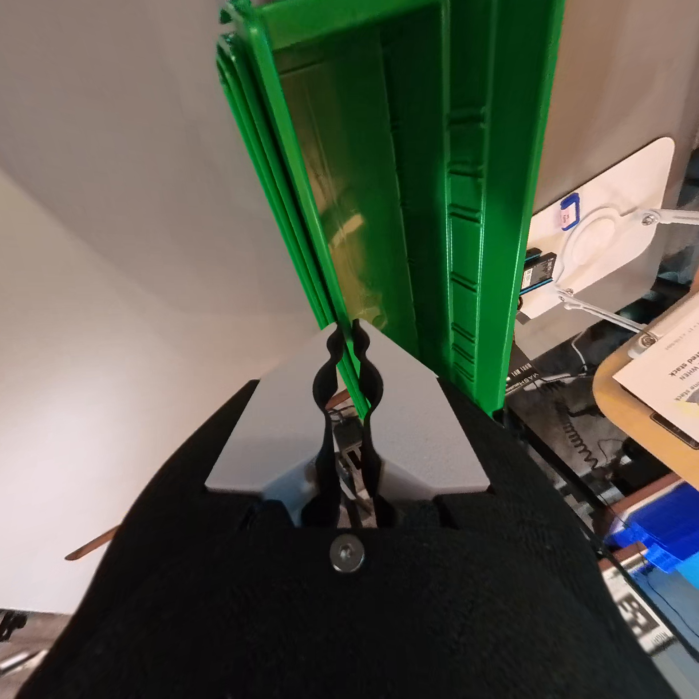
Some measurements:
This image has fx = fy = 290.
What depth would a depth sensor at the camera report for the surface at (12, 313)?
(A) 10.3 inches
(B) 5.7 inches
Answer:
A
What depth would a depth sensor at the camera report for the surface at (409, 224)?
(A) 8.2 inches
(B) 3.8 inches
Answer:
A
What depth would a depth sensor at the camera report for the surface at (252, 196)?
(A) 16.6 inches
(B) 10.4 inches
Answer:
B
What depth would a depth sensor at the camera report for the surface at (119, 247)?
(A) 4.1 inches
(B) 16.0 inches
(C) 6.4 inches
(D) 10.1 inches
Answer:
D
What depth would a depth sensor at the camera report for the surface at (51, 8)?
(A) 13.5 inches
(B) 7.1 inches
(C) 25.8 inches
(D) 49.3 inches
Answer:
B
What depth would a depth sensor at the camera report for the surface at (538, 442)?
(A) 36.4 inches
(B) 127.9 inches
(C) 68.3 inches
Answer:
C
I'd like the distance from the camera to the surface at (644, 206).
(A) 15.7 inches
(B) 8.4 inches
Answer:
A
I'd like to know the distance between the surface at (119, 247) and the surface at (538, 442).
(A) 19.0 inches
(B) 39.5 inches
(C) 81.9 inches
(D) 9.2 inches
Answer:
C
